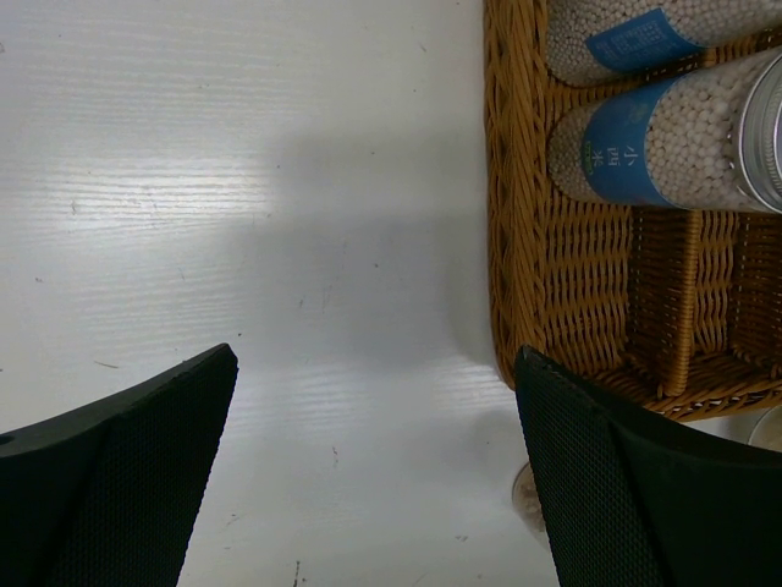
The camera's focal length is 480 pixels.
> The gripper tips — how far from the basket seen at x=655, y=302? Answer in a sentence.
The basket sits 0.231m from the gripper's fingertips.
